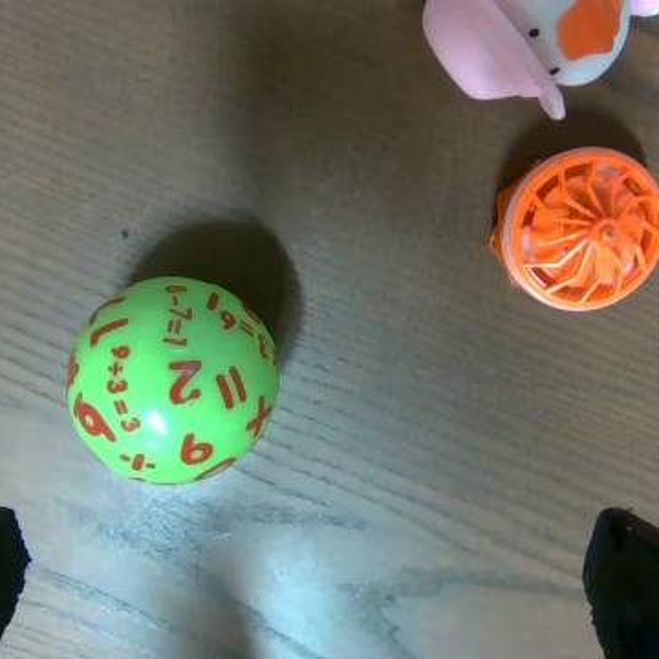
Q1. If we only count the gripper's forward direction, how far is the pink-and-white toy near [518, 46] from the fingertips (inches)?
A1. 4.2 inches

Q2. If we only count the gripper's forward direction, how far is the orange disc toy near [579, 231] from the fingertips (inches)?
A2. 4.4 inches

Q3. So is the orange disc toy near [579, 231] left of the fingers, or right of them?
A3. Right

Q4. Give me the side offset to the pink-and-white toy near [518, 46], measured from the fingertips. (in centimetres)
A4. Right 6.2 centimetres

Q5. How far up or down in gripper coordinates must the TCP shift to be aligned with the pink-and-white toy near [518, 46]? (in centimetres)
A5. Up 7.1 centimetres

